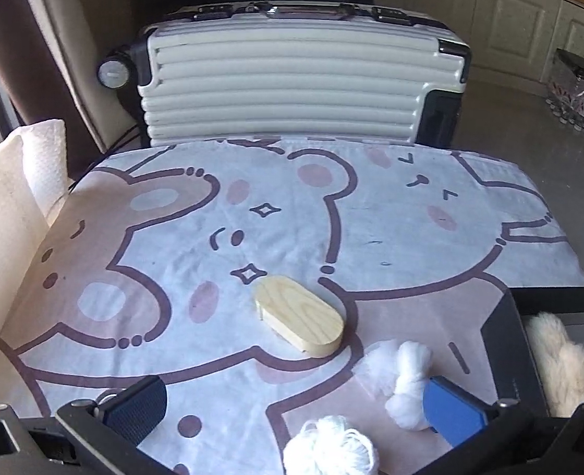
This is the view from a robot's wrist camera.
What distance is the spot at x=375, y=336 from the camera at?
34.1 centimeters.
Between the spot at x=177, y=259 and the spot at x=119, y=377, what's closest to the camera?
The spot at x=119, y=377.
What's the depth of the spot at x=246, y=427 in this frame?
28.0 centimeters.
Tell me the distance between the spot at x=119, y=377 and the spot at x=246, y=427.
12.6 centimeters.
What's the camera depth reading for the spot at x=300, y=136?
54.7 centimeters.
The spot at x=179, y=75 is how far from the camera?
47.7 centimeters.
